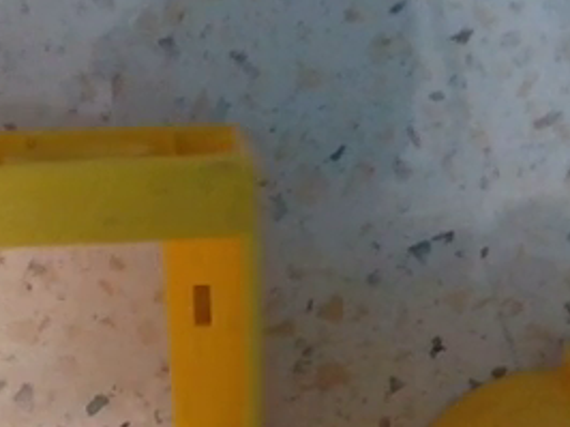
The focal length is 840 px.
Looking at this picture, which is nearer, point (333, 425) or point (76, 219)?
point (76, 219)

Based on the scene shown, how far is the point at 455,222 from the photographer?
10.0 centimetres

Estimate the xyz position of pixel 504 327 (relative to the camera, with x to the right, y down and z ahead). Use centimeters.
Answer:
(2.7, 1.4, 10.3)

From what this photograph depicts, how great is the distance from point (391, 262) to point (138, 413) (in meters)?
0.04

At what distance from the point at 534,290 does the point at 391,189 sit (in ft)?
0.07

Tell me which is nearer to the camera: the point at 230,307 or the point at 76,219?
the point at 76,219

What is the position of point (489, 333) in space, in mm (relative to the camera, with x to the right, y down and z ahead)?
(25, 15, 103)

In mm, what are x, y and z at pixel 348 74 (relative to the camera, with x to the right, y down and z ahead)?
(7, -15, 97)

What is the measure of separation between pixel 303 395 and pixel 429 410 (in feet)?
0.05

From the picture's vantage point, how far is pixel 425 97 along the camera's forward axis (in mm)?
98

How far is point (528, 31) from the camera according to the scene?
97 mm

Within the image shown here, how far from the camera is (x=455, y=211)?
10.0 centimetres

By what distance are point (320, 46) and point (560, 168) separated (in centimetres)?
3.1

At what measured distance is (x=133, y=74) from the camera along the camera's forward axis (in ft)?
0.32

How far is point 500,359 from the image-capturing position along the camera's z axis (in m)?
0.10

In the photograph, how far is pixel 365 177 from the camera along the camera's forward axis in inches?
3.91

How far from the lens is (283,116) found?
0.10 meters

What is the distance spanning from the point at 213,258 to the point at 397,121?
0.086 ft

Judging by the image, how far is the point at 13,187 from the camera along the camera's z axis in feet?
0.20
